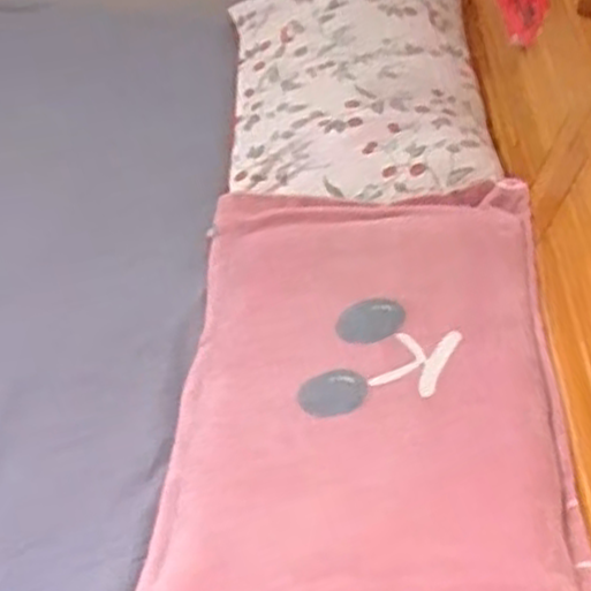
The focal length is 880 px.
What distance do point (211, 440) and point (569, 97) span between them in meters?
0.64

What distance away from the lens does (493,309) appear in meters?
1.09

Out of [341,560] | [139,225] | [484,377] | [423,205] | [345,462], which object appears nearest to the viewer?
[341,560]

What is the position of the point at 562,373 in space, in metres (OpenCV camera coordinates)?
(0.314, 0.091, 1.007)

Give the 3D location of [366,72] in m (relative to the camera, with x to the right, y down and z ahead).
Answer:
(0.121, -0.369, 1.501)

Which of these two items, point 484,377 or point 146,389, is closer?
point 484,377

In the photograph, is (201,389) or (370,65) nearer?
(201,389)

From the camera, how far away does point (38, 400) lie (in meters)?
1.20

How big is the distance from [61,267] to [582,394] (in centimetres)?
81.6

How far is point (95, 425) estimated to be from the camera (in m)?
1.12

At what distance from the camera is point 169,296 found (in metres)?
1.33

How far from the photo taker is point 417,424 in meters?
0.95

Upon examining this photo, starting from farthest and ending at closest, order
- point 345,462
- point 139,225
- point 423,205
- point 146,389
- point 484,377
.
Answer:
1. point 139,225
2. point 423,205
3. point 146,389
4. point 484,377
5. point 345,462

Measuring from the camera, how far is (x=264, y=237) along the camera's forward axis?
127.4cm

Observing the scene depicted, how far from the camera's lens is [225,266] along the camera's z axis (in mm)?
1266

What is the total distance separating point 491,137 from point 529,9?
20.4 cm

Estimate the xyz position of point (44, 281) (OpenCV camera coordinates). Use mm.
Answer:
(-379, -18, 1393)

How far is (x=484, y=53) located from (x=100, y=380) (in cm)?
99.3

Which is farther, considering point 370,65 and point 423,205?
point 370,65

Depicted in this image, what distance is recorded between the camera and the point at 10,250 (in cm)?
137.2

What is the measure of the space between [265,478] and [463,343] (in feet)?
0.97

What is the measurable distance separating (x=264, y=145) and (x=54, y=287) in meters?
0.39

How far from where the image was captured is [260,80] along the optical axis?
1.55 metres
